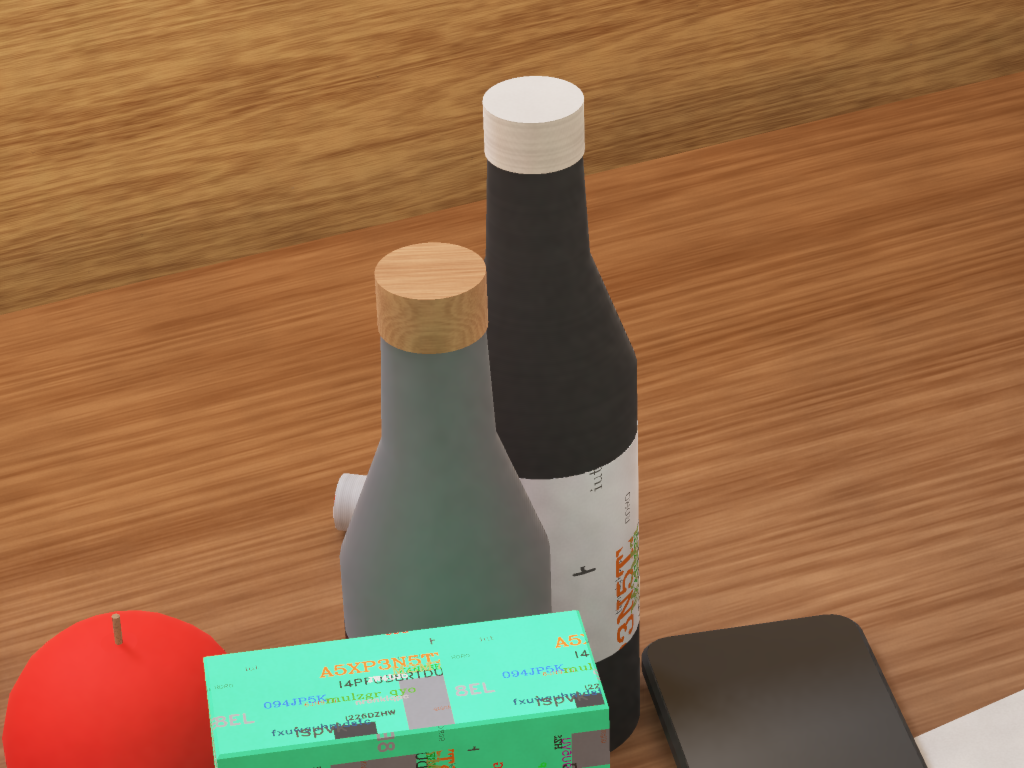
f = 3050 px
Prompt: Camera-to-surface at column 650, row 527 range?
a. 112 centimetres
b. 57 centimetres
Response: a

Prompt: I need the actual distance from the surface at column 801, row 44 to the bottle at column 439, row 466, not the on-screen one.
a. 284 centimetres
b. 28 centimetres
c. 61 centimetres
d. 132 centimetres
Response: c

Prompt: what is the distance from camera to the surface at column 801, row 44 minus the distance to the surface at column 547, row 645
a. 34 centimetres
b. 65 centimetres
c. 123 centimetres
d. 18 centimetres
Response: b

Prompt: I'd like the distance from the camera to the bottle at column 439, row 466.
a. 33 centimetres
b. 52 centimetres
c. 83 centimetres
Response: c

